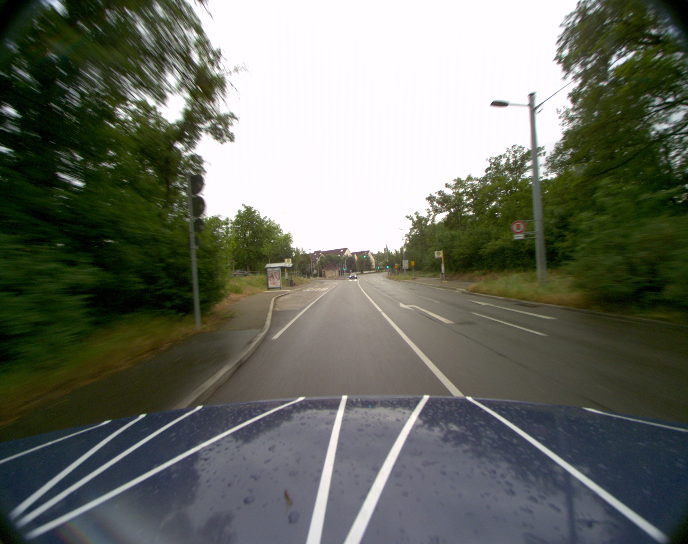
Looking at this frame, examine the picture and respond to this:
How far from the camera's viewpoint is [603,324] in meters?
6.65

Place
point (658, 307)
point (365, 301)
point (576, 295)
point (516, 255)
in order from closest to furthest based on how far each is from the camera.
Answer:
point (658, 307)
point (576, 295)
point (365, 301)
point (516, 255)

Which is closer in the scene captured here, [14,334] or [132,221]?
[14,334]

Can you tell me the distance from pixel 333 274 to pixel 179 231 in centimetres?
6682

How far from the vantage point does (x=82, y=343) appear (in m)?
4.74

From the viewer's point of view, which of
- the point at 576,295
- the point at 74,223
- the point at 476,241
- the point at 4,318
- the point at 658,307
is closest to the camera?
the point at 4,318

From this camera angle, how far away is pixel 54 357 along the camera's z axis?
3358mm

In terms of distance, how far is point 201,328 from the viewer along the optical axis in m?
7.45

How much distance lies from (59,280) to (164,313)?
11.2ft

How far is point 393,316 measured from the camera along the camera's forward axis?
29.8 feet

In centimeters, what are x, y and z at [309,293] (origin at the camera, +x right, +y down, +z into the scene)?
(-311, 160, 2096)

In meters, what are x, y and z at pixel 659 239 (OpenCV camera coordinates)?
(7.98, -0.89, 6.14)

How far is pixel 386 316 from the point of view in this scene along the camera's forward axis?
904 cm

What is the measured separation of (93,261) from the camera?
4.69m

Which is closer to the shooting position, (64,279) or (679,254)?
(64,279)

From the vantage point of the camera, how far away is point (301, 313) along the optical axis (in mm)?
10444

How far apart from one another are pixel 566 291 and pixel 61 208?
1533cm

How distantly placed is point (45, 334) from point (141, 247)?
276cm

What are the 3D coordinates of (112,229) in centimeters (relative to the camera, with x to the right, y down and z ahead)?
(-441, -85, 458)

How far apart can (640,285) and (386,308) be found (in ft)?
24.8

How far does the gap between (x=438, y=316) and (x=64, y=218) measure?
9738 mm

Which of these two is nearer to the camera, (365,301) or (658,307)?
(658,307)

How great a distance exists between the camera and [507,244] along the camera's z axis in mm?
20998
